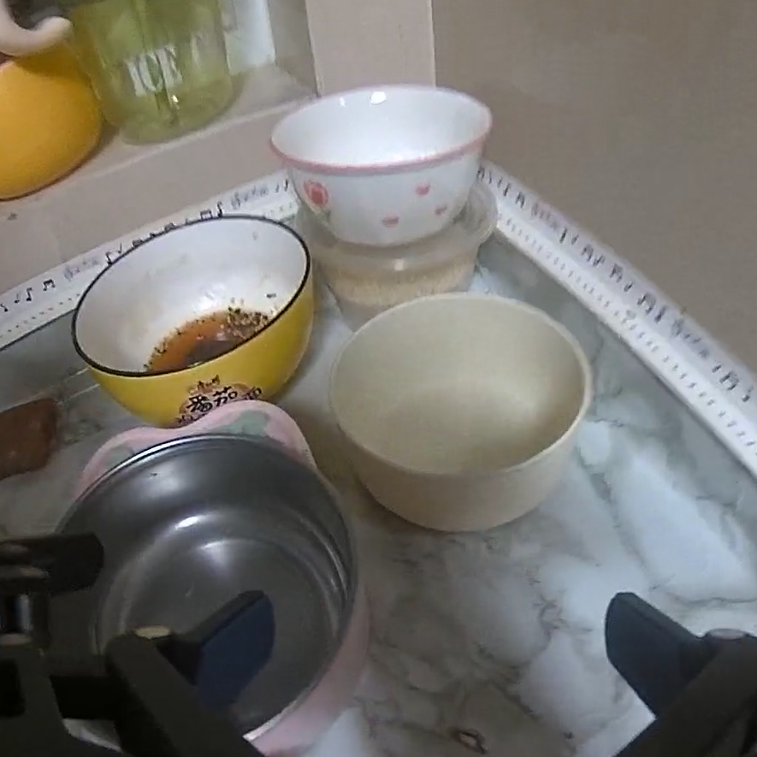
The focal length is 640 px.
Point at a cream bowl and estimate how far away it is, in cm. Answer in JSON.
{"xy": [456, 401], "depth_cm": 33.8}
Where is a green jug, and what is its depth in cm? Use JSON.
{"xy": [147, 42], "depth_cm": 27.0}
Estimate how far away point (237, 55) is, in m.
0.368
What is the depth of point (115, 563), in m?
0.234
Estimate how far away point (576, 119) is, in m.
0.269
